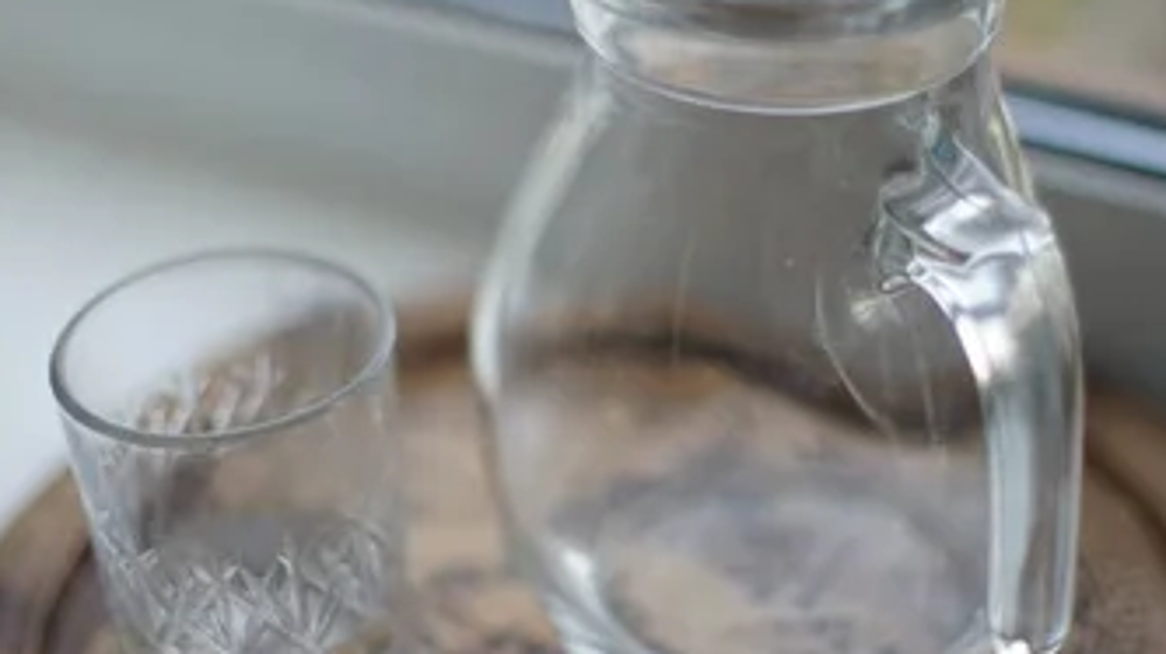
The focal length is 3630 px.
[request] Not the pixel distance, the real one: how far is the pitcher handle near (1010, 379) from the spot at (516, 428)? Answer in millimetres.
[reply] 164
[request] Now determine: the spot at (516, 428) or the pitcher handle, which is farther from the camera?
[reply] spot at (516, 428)
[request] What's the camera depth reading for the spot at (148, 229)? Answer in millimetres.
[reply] 1066
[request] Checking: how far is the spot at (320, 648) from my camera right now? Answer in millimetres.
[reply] 861
